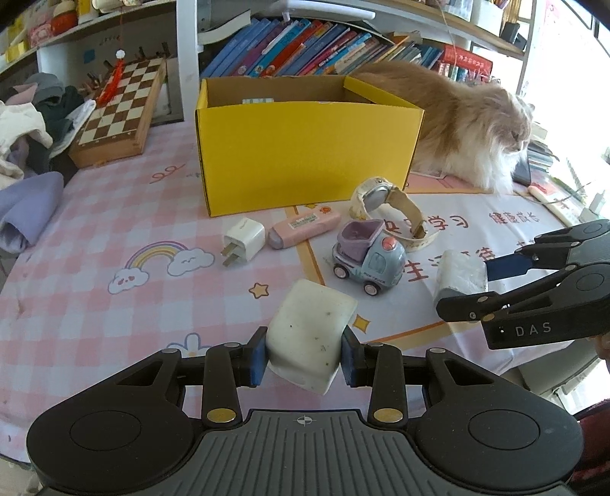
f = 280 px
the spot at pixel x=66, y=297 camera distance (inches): 8
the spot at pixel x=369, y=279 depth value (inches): 9
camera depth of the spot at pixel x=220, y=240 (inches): 10
